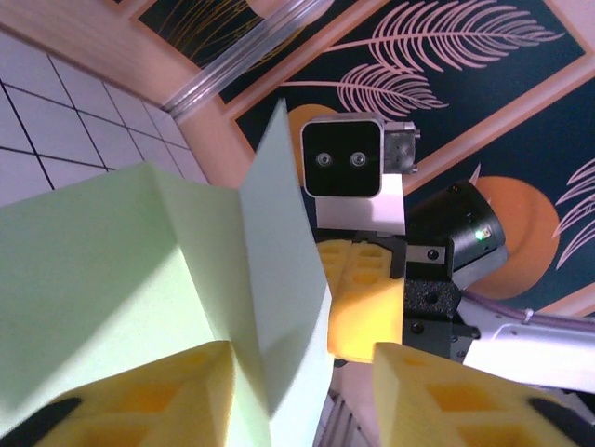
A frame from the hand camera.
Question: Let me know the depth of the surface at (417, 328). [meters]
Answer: 0.195

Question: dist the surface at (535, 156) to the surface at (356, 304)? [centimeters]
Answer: 71.4

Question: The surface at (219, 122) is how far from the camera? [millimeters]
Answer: 849

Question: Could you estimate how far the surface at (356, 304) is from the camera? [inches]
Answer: 5.2

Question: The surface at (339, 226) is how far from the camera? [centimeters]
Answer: 21.5

